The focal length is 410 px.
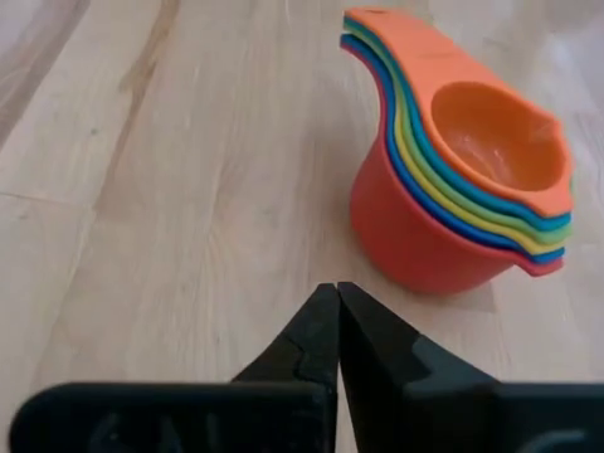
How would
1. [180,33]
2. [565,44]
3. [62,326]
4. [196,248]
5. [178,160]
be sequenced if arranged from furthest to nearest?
[565,44] > [180,33] > [178,160] > [196,248] > [62,326]

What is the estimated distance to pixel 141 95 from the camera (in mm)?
208

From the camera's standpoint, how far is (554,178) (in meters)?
0.156

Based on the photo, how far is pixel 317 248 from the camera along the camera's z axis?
0.187m

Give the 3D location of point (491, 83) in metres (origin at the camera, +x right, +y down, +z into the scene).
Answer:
(0.080, -0.060, 0.173)

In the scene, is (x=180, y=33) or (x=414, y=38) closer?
(x=414, y=38)

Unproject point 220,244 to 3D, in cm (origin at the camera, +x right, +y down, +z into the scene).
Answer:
(-3.5, 0.8, 17.5)

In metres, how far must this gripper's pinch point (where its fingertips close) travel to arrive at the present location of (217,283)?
0.071

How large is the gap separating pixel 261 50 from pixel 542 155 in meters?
0.171

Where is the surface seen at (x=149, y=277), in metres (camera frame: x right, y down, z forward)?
(-0.061, 0.020, 0.159)

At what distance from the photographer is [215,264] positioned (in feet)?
0.556

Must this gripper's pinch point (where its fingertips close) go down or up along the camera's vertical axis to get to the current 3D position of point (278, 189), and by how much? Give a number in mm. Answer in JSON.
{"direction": "up", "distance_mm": 37}

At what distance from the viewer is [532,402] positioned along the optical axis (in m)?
0.035

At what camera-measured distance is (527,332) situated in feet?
0.635

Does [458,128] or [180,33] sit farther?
[180,33]

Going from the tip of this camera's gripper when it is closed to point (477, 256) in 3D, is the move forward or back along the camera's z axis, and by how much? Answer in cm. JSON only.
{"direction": "forward", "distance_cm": 4.0}

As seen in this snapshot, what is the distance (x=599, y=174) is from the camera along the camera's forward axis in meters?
0.279

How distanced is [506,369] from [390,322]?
132mm

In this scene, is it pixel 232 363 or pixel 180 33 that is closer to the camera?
pixel 232 363

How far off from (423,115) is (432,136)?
1.0 cm

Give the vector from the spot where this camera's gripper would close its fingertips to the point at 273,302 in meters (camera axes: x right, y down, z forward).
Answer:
(-0.020, 0.012, 0.058)

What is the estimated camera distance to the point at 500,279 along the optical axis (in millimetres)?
206

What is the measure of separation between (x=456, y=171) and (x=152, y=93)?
0.157 m

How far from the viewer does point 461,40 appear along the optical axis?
32.7 cm

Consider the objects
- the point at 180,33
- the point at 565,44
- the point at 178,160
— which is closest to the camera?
the point at 178,160

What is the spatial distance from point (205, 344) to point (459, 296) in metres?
0.120

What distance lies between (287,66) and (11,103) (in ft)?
0.489
